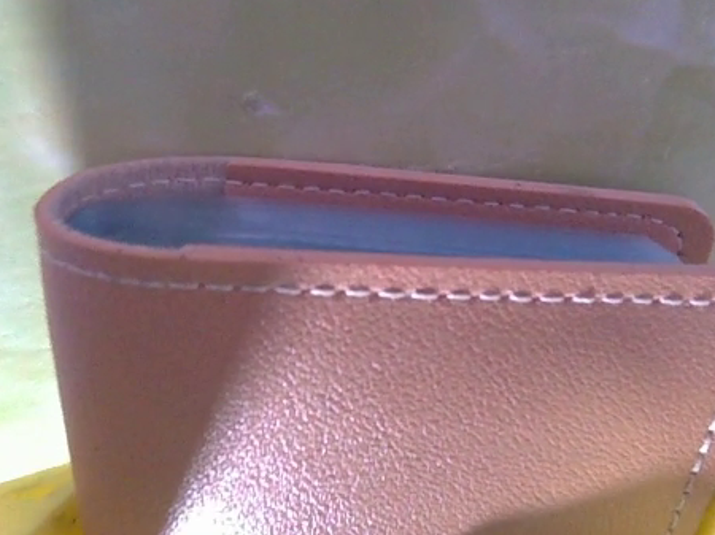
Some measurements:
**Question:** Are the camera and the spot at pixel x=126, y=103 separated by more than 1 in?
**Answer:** yes

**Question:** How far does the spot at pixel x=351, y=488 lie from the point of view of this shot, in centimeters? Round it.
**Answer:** 7 cm

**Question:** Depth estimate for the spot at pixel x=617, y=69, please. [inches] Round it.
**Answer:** 3 in

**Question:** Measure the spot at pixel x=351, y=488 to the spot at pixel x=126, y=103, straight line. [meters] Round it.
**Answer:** 0.05 m

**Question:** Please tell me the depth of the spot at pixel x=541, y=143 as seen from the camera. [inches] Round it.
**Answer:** 3 in

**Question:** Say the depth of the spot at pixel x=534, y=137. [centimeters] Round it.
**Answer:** 7 cm

